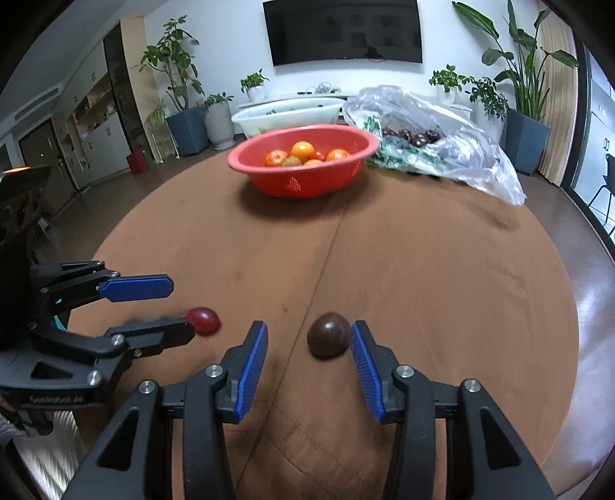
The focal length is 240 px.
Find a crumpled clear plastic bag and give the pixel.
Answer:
[434,142]

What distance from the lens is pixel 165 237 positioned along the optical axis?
26.3cm

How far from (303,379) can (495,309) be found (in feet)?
0.516

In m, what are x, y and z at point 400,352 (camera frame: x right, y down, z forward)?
(0.059, 0.055, 0.137)

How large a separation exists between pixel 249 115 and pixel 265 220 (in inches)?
14.14

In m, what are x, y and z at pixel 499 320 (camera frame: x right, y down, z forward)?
(0.148, 0.042, 0.136)

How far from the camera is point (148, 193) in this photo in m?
1.704

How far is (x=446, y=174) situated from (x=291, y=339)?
0.261 meters

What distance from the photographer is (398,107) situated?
32.0 cm

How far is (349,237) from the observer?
0.713ft

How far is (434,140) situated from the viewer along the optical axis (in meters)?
0.335

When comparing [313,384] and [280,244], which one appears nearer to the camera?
[313,384]

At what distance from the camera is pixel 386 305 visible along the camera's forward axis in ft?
0.535

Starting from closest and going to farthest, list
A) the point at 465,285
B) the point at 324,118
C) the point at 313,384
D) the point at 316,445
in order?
the point at 316,445
the point at 313,384
the point at 465,285
the point at 324,118

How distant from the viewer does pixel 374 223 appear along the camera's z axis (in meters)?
0.229

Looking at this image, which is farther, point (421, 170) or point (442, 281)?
point (421, 170)

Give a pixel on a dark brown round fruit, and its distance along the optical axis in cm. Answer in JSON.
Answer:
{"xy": [329, 335], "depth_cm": 13.1}

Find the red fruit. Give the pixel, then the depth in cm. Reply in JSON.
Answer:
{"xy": [205, 319], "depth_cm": 15.6}

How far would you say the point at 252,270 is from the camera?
20.2cm

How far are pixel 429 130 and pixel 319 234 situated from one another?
32.5cm
